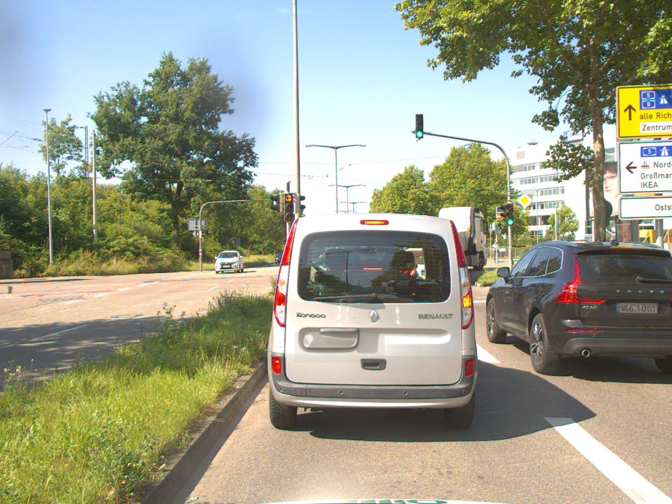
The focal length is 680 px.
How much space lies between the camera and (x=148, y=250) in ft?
177

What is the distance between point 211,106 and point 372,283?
70611 millimetres

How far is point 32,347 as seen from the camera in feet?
39.1

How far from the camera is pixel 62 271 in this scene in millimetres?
44081

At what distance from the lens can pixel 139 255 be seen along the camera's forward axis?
168ft

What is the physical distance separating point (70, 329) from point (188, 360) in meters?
8.25

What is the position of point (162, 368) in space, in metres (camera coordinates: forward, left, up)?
(7.10, 1.80, -1.15)

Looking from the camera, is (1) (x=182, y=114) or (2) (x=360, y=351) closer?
(2) (x=360, y=351)

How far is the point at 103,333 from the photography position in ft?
44.0

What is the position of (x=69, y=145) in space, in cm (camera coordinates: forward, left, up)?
(5590, 2173, 827)

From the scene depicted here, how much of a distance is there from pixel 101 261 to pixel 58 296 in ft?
70.2

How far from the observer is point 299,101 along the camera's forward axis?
2390cm

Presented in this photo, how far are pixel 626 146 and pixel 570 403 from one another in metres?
10.2

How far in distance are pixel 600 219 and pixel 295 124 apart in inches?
423

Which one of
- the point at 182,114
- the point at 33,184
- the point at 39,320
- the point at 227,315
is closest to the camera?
the point at 227,315

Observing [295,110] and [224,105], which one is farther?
[224,105]

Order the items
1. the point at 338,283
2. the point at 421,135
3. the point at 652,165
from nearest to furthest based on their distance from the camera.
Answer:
the point at 338,283
the point at 652,165
the point at 421,135

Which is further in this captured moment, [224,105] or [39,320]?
[224,105]

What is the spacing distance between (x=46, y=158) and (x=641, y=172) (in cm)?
5162

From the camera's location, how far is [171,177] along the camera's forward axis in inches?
2792

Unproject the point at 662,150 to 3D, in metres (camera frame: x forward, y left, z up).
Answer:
(15.18, -7.43, 2.20)

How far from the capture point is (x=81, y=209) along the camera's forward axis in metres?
59.7

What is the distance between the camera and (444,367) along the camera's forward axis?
5308mm
